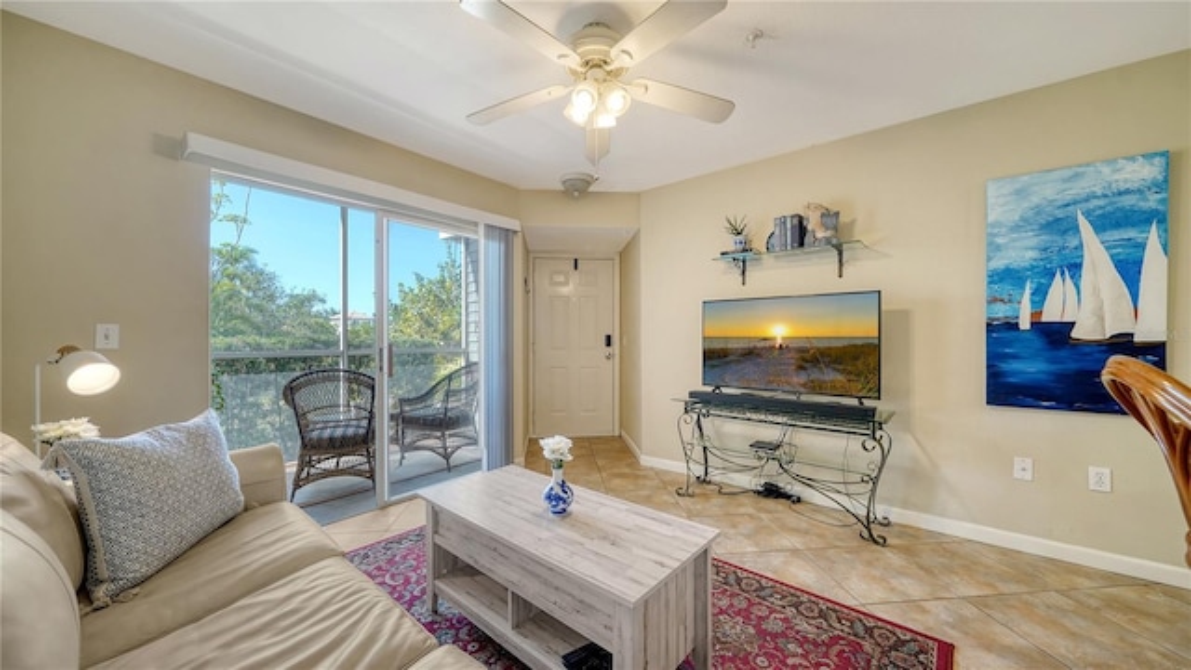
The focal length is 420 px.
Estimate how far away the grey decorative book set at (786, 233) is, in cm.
284.4
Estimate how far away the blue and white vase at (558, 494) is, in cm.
160.5
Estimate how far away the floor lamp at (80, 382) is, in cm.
145.5
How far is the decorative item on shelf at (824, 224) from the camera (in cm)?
272.3
